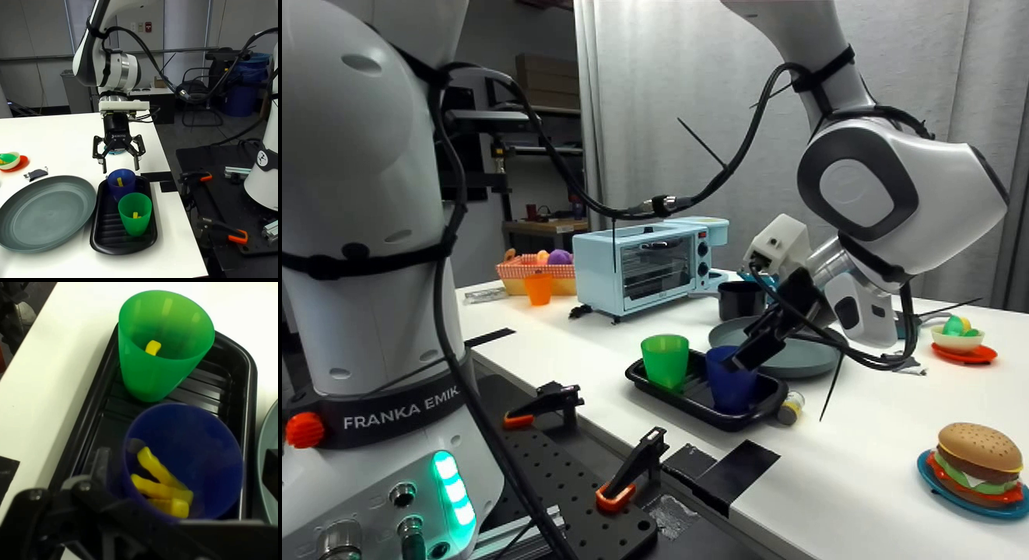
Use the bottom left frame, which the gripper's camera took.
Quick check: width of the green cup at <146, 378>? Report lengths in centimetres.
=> 7.4
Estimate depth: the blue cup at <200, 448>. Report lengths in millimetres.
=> 211
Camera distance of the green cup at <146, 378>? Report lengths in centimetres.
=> 23.3
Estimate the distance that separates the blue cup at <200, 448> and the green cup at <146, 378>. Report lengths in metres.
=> 0.071
